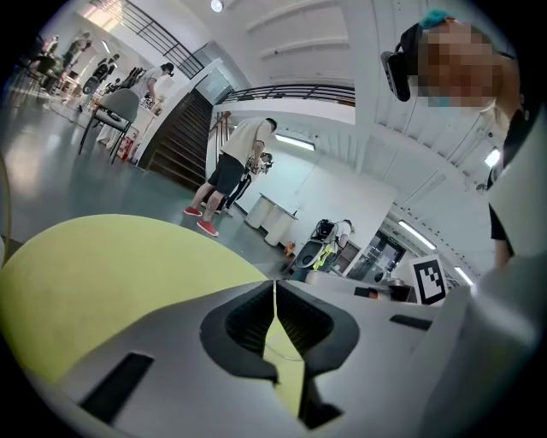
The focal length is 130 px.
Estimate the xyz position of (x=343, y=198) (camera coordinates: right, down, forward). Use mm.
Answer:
(1449, -442, 2491)

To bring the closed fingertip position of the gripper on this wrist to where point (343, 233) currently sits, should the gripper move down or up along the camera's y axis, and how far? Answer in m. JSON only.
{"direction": "down", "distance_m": 0.161}

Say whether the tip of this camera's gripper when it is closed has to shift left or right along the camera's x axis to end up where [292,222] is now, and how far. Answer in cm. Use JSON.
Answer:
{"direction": "right", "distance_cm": 36.5}

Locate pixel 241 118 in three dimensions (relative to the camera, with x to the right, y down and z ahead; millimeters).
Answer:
(-1053, -3291, 3526)

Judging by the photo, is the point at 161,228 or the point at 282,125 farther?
the point at 282,125

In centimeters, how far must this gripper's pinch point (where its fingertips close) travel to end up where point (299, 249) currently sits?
261.8

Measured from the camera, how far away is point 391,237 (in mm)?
3387

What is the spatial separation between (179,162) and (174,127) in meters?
0.999

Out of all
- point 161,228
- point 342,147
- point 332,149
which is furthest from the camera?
point 332,149

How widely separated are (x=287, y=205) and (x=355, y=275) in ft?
12.027

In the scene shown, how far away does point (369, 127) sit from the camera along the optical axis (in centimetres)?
131.3

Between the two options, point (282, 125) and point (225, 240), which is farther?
point (282, 125)

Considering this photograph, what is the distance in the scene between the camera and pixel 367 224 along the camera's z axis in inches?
85.67

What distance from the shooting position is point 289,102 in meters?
2.099

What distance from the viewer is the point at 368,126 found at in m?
1.293

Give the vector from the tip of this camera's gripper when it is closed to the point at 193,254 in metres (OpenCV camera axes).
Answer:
(-0.232, 0.046, 0.211)

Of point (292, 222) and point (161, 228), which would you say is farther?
point (292, 222)

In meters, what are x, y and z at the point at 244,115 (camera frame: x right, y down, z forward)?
(-0.804, -2.904, 2.983)

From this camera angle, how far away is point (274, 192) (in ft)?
10.578

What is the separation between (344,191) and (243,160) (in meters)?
2.165

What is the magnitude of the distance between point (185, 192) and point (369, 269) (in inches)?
227.08

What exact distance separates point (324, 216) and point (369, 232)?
0.952 m

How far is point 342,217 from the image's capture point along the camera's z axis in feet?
7.921

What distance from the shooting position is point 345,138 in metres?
2.009

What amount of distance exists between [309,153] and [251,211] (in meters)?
2.095

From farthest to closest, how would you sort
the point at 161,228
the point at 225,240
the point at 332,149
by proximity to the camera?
the point at 332,149, the point at 225,240, the point at 161,228

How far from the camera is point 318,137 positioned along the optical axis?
2.513 meters
